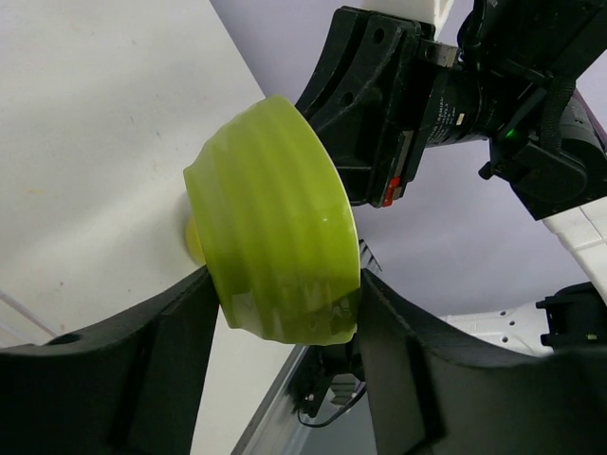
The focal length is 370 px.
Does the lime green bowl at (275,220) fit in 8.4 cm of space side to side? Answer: Yes
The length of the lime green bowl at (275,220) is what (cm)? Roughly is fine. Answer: 9 cm
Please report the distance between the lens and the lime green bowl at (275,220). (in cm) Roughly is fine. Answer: 12 cm
